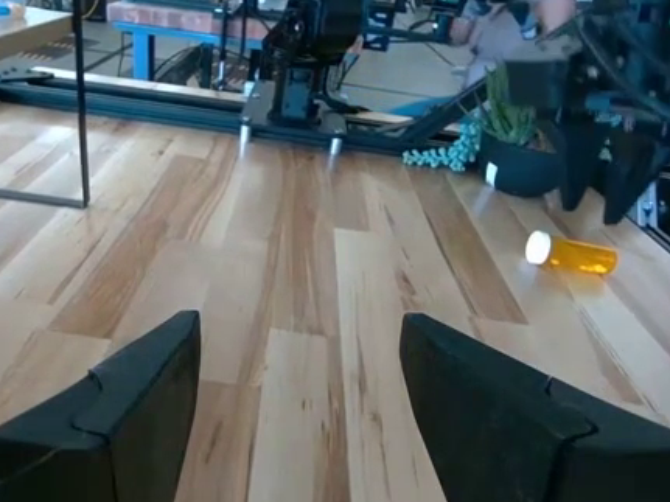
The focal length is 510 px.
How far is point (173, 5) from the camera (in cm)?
156.7
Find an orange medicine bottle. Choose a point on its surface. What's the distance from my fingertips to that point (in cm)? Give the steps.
Where the fingertips would meet: pixel (311, 337), depth ≈ 11.0 cm
Orange medicine bottle: pixel (552, 251), depth ≈ 41.2 cm
Forward = object depth - fingertip depth = 41.2 - 11.0 = 30.2 cm
Right of the fingertips ≈ 22.7 cm
Down from the fingertips ≈ -1.8 cm
Distance = √(forward² + right² + down²) = √(30.2² + 22.7² + (-1.8)²) = 37.8 cm
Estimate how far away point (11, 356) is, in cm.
26.7
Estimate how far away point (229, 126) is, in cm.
60.9
